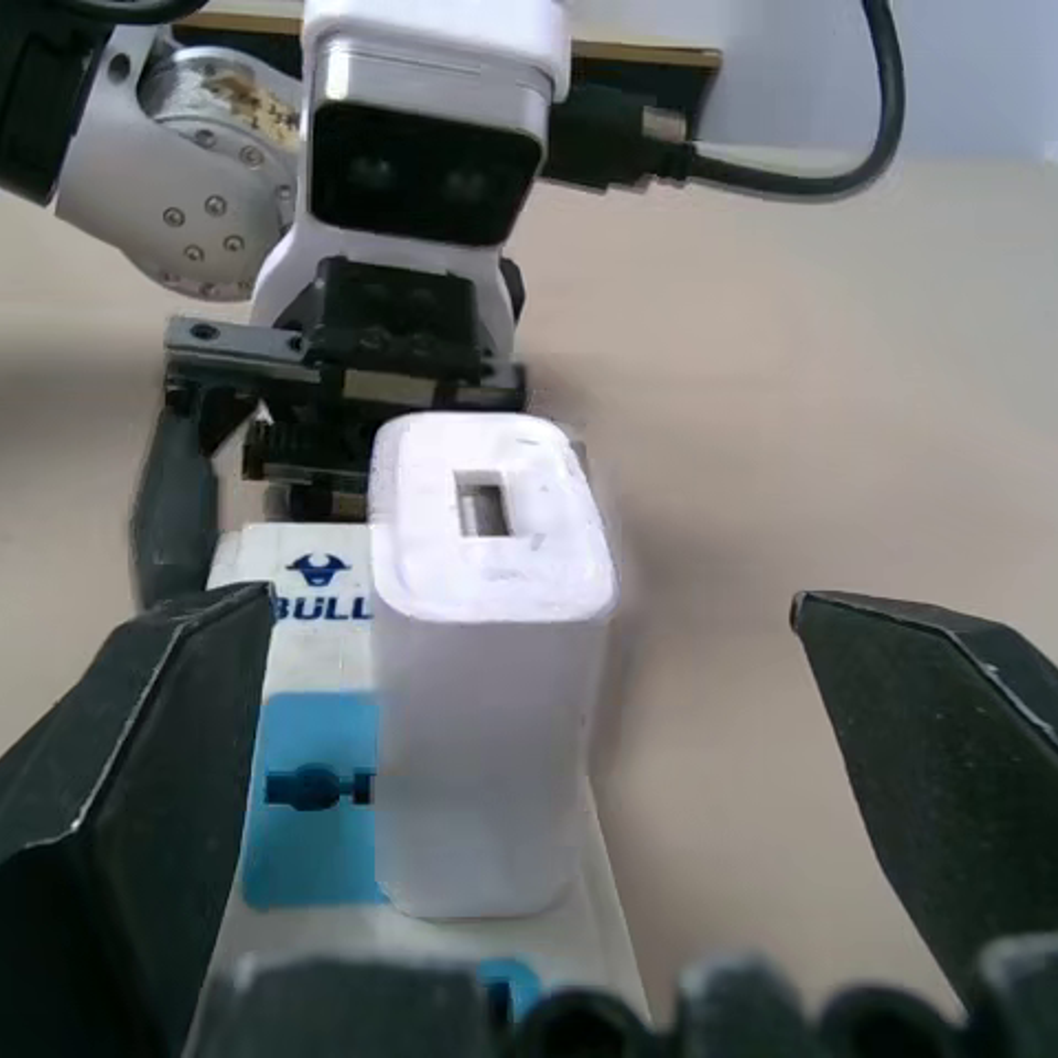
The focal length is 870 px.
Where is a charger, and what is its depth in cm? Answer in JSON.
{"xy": [486, 664], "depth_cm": 9.4}
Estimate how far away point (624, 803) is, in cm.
16.3
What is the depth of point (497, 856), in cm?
10.4
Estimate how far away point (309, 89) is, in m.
0.152
